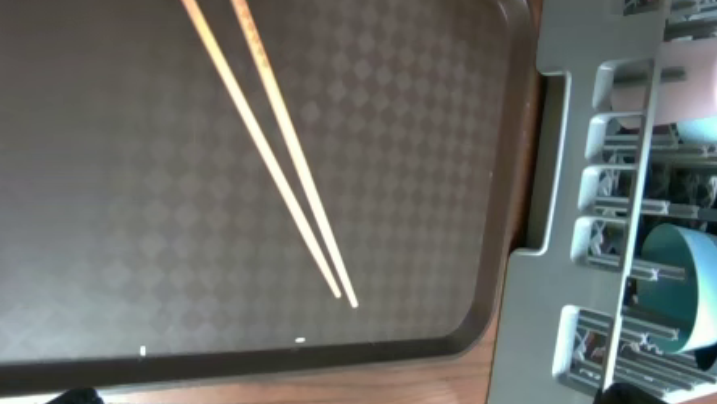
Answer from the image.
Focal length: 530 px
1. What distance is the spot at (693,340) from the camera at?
0.440 m.
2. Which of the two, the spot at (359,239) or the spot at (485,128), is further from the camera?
The spot at (485,128).
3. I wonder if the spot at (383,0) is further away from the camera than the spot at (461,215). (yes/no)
No.
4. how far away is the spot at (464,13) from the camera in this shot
0.400 m.
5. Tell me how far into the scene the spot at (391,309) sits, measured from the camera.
0.386 m.
